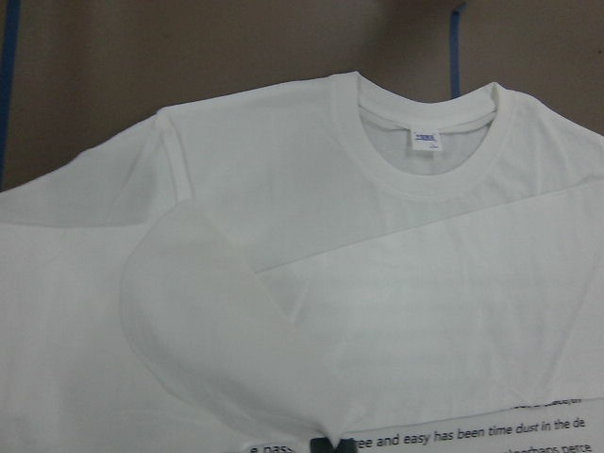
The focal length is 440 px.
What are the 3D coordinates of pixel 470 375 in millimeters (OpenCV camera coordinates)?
(154, 134, 402)

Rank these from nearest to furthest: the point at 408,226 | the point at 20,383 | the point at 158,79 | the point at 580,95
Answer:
the point at 20,383 → the point at 158,79 → the point at 408,226 → the point at 580,95

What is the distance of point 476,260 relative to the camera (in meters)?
0.420

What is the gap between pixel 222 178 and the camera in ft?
1.226

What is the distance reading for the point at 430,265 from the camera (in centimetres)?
40.9

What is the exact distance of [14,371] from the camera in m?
0.321

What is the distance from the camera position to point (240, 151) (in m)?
0.380

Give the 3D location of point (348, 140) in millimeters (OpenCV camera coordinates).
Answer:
(43, -82, 405)

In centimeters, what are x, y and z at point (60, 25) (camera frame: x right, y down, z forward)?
(-19.8, -16.7, 35.8)

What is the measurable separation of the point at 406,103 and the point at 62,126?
11.93 inches

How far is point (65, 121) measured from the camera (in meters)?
0.350

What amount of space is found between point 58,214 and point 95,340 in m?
0.101

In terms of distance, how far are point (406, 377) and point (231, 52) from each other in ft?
1.071

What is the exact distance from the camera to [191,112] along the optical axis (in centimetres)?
37.4

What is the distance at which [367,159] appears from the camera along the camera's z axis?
40.7 centimetres

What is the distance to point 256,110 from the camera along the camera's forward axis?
0.388 m

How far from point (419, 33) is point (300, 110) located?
152mm

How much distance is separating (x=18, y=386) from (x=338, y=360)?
0.807 feet

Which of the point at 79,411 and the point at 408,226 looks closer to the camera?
the point at 79,411

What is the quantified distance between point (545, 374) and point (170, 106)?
425mm

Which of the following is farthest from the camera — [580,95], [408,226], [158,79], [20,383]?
[580,95]

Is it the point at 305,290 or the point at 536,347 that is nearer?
the point at 305,290

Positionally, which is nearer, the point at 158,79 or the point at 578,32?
the point at 158,79
